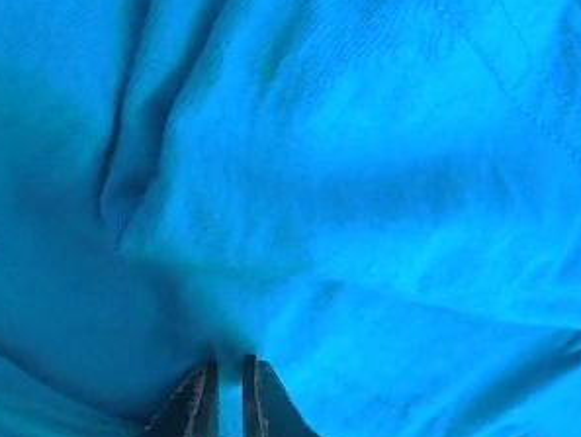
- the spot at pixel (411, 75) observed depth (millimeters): 123
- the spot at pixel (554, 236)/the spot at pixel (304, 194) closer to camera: spot at pixel (304, 194)
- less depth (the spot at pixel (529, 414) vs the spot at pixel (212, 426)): spot at pixel (212, 426)
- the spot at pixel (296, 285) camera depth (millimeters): 141
